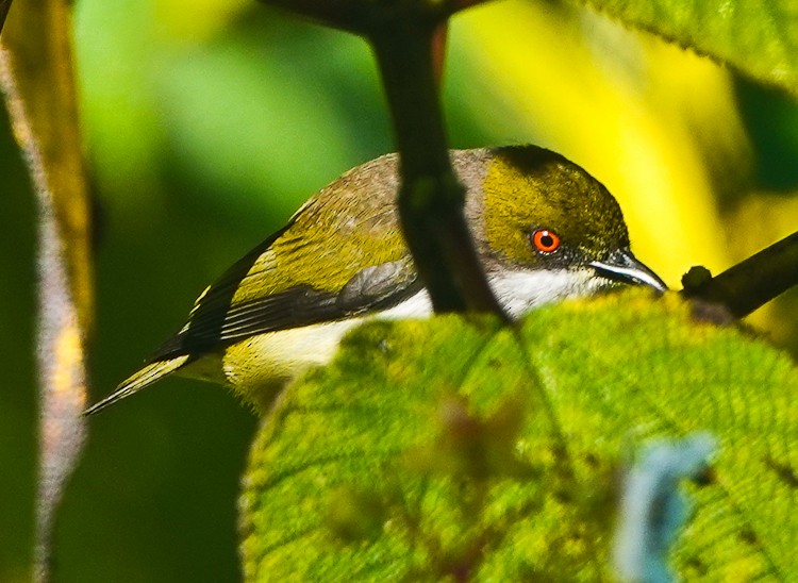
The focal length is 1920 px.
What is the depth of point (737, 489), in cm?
16.4
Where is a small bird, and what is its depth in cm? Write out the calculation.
Position in the image: (379, 273)
Edge pixels: (89, 410), (613, 201)
Size in pixels = √((613 - 89)² + (410 - 201)²) = 564 px
Physical size ≈ 8.6 cm
Distance from the camera = focal length · physical size / size in pixels = 1920 · 8.6 / 564 = 29.3 cm
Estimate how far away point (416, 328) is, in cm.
16.5
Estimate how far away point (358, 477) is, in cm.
16.4
